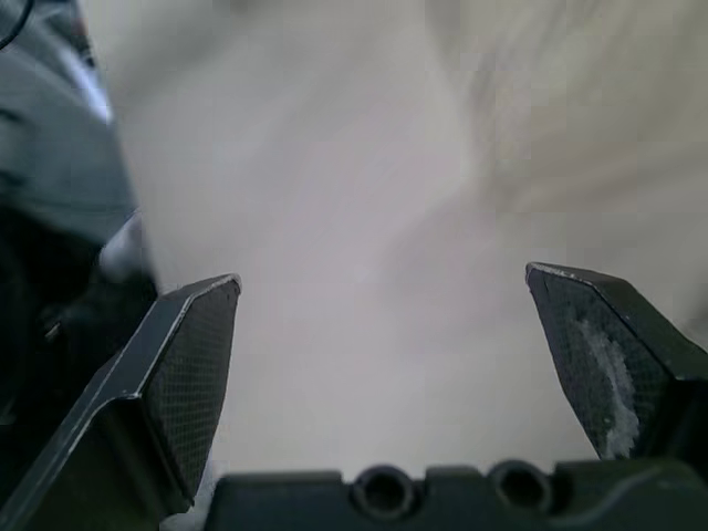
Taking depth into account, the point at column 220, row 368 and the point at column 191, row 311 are 1.7 centimetres apart.
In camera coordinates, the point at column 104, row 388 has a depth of 6.0 centimetres.
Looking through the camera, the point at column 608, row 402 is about 7.1 centimetres away.
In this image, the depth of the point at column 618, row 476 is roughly 4.6 centimetres.
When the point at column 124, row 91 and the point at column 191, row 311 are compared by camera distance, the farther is the point at column 124, row 91.
